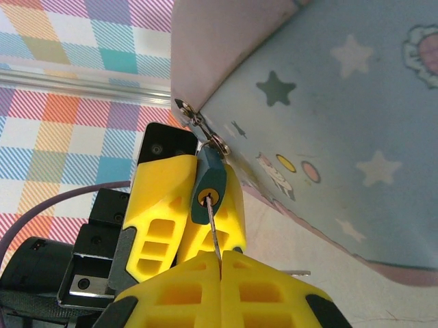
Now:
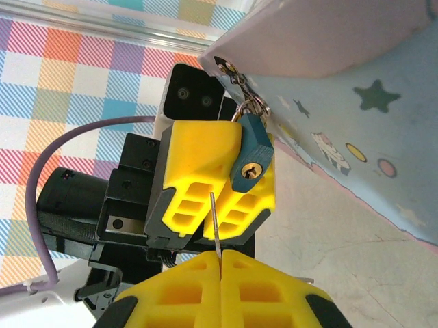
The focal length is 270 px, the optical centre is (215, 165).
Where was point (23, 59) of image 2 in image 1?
[22, 123]
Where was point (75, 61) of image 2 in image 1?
[73, 122]
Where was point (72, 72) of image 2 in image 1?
[69, 132]
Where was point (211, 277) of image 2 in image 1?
on the gripper
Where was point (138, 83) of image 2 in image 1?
[133, 140]
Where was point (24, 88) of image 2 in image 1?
[21, 150]
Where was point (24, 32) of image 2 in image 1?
[26, 98]
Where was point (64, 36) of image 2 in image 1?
[63, 100]
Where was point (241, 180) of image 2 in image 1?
moved
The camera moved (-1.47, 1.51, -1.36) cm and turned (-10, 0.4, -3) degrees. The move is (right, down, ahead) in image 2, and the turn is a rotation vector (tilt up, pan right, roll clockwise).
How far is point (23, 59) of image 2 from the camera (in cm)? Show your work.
Match in image 1: (22, 123)
Lens distortion: small
Corrected for the turn = (22, 123) rotated by (10, -0.4, 3) degrees = (14, 62)
Shift in x = 14 − 23 = -9 px, too small to triangulate
Depth by eye ≈ 72.1 cm
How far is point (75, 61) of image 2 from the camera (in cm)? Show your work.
Match in image 1: (73, 122)
Lens distortion: small
Corrected for the turn = (73, 122) rotated by (10, -0.4, 3) degrees = (68, 64)
Shift in x = 68 − 75 = -7 px, too small to triangulate
Depth by eye ≈ 75.0 cm
